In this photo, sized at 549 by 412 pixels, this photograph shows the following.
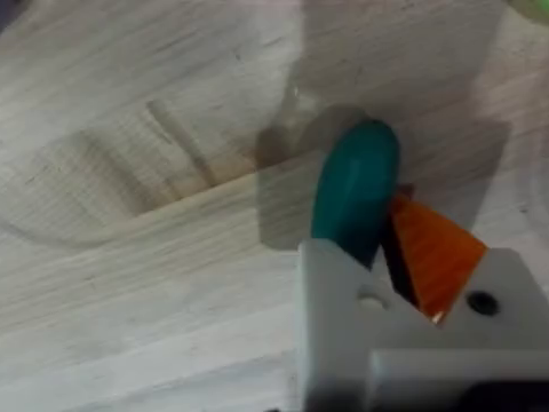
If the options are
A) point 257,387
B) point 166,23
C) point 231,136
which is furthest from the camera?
point 257,387

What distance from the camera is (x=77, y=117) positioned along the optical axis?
0.15 m

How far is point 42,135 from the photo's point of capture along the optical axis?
157 millimetres

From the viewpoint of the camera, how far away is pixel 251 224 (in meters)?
0.18

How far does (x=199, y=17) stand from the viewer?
0.14m

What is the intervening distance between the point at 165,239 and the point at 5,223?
67mm

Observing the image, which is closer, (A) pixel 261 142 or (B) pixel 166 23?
(B) pixel 166 23

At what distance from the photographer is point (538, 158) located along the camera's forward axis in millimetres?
165

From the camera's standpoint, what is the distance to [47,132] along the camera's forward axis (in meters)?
0.16

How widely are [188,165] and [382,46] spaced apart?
0.275 feet

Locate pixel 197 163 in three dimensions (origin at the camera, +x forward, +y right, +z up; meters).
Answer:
(0.165, -0.030, 0.017)

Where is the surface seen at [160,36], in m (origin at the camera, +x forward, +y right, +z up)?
(0.139, -0.038, 0.056)

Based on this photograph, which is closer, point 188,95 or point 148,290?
point 188,95

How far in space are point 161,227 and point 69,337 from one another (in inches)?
3.46

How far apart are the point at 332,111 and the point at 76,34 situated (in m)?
0.09

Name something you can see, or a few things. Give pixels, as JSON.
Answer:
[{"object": "vegetable", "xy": [356, 190]}]

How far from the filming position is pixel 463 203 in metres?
0.18

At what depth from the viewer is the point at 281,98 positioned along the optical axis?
0.496 feet
